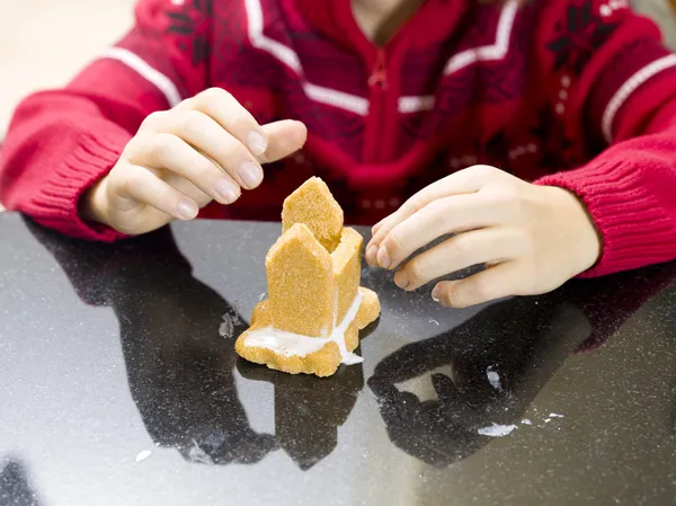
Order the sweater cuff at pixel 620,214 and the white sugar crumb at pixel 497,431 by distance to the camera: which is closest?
white sugar crumb
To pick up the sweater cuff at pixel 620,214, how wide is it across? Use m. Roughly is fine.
0.07
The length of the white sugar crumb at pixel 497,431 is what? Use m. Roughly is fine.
0.02
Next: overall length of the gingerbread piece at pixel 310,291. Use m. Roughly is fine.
0.10
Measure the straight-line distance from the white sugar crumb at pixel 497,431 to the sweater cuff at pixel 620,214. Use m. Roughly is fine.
0.17
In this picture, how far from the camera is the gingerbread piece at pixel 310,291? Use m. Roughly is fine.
0.53
